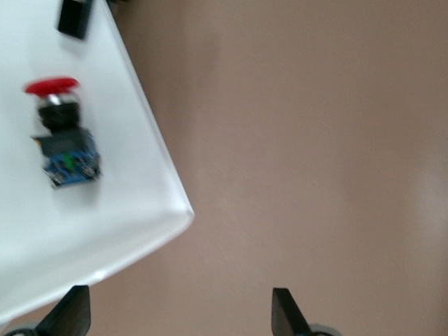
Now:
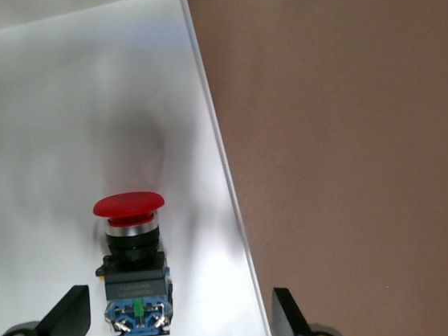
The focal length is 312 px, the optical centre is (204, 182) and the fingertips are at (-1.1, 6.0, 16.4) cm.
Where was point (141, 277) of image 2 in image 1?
[66, 136]
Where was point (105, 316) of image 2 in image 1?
[44, 170]
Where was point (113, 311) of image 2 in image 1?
[50, 166]
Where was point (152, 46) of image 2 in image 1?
out of view
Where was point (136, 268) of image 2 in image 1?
[60, 130]
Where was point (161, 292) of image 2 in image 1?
[84, 147]
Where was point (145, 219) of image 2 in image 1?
[65, 94]
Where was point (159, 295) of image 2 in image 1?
[82, 150]
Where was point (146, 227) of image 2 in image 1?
[66, 100]
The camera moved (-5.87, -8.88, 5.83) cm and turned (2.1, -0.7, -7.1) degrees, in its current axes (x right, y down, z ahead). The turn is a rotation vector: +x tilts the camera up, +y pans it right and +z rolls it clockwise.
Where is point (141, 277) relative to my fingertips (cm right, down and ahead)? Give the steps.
Same point in image 1: (66, 136)
Lens distortion: small
Without the rotation = (66, 136) rotated by (-2.1, 0.7, 7.1) degrees = (77, 132)
Disparity in y = 132 - 277 = -145 px
Pixels from centre = 132 - 182 = -50 px
Depth = (focal length * move down - pixels from centre * move ahead) / disparity = (312 * (-8.88) - (-50) * 5.83) / (-145) = (-2770.56 - (-291.5)) / (-145) = -2479.06 / (-145) = 17.1 cm
Right of the camera = (x - centre x) * depth / focal length = (141 - 204) * 17.1 / 312 = -3.5 cm
Down from the camera = (y - centre y) * depth / focal length = (277 - 182) * 17.1 / 312 = 5.2 cm
Offset = (right, down, depth) - fingertips = (-3.5, 5.2, 17.1) - (-1.1, 6.0, 16.4) = (-2.4, -0.8, 0.7) cm
Between the fingers? maybe
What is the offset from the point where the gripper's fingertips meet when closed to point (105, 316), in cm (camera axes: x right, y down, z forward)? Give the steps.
Same point in image 1: (44, 170)
Lens distortion: small
Without the rotation = (44, 170) rotated by (-2.1, 0.7, 7.1) degrees = (51, 162)
Disparity in y = 162 - 316 = -154 px
Pixels from centre = 162 - 182 = -20 px
Depth = (focal length * move down - pixels from centre * move ahead) / disparity = (312 * (-8.88) - (-20) * 5.83) / (-154) = (-2770.56 - (-116.6)) / (-154) = -2653.96 / (-154) = 17.2 cm
Right of the camera = (x - centre x) * depth / focal length = (105 - 204) * 17.2 / 312 = -5.5 cm
Down from the camera = (y - centre y) * depth / focal length = (316 - 182) * 17.2 / 312 = 7.4 cm
Offset = (right, down, depth) - fingertips = (-5.5, 7.4, 17.2) - (-1.1, 6.0, 16.4) = (-4.4, 1.4, 0.8) cm
Between the fingers? maybe
